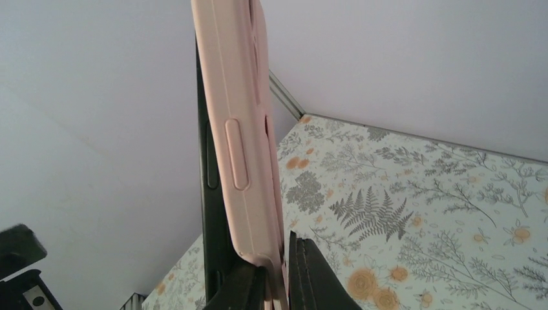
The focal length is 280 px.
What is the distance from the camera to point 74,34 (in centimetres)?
59.6

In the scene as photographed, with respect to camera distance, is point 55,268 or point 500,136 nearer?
point 500,136

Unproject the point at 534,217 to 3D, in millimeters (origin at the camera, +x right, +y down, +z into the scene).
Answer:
(300, 70, 318)

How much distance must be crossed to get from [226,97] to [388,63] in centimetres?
41.0

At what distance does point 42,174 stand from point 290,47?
0.64 m

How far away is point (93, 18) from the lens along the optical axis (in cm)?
60.3

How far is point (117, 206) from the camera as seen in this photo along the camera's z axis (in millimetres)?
727

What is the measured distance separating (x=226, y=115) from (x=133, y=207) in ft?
2.58

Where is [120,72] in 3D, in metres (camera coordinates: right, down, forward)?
(-0.367, -0.203, 0.652)

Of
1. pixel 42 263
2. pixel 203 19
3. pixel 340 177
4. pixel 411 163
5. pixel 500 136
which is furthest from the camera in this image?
pixel 42 263

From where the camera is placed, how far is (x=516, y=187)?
34.8 centimetres

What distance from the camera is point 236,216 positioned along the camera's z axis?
7.2cm

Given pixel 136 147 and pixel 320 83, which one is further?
pixel 136 147

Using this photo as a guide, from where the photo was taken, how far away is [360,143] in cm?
59.0

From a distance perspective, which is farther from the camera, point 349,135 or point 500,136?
point 349,135

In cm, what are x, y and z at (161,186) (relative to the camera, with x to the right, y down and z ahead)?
(-31.3, 8.0, 76.4)

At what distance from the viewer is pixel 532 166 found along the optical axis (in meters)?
0.35

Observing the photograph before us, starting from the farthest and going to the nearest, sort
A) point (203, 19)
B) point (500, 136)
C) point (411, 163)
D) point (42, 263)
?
point (42, 263), point (411, 163), point (500, 136), point (203, 19)

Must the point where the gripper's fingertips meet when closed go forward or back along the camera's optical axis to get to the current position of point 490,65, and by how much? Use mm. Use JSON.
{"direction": "forward", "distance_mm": 204}

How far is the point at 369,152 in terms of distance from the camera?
55.8 cm

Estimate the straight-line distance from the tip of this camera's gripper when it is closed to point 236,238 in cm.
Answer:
2.8

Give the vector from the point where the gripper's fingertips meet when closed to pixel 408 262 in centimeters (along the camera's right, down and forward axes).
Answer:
(18.0, 11.0, 28.2)

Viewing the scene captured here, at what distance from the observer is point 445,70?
1.136 feet

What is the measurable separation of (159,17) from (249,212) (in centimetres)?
73.5

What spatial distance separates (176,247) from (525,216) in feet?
2.64

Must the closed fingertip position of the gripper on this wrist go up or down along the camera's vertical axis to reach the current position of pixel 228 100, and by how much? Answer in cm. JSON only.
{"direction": "up", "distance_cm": 4.8}

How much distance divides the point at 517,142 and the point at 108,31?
788 mm
